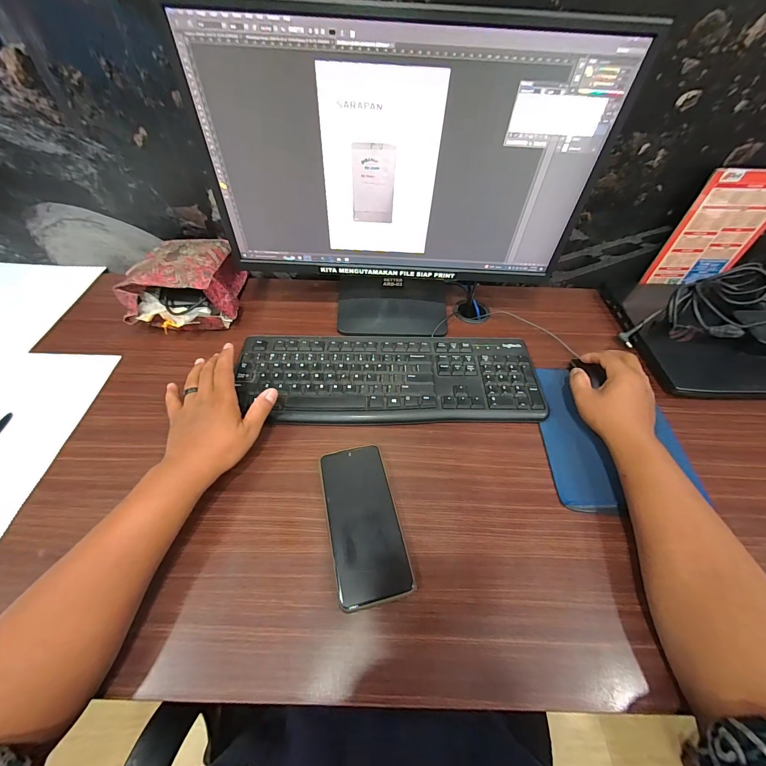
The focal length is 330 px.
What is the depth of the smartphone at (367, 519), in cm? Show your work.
Opposite edges: (342, 450), (381, 602)
Real size across the line of sight: about 17.5 cm
Size in the image = sqrt((381 - 342)^2 + (602 - 450)^2) = 157 px
Distance from the camera = focal length * real size / size in the image = 330 * 17.5 / 157 = 36.8 cm
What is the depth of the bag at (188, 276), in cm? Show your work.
Opposite edges: (115, 285), (245, 284)
Real size across the line of sight: about 21.7 cm
Size in the image = sqrt((245 - 115)^2 + (285 - 284)^2) = 130 px
Distance from the camera = focal length * real size / size in the image = 330 * 21.7 / 130 = 55.1 cm
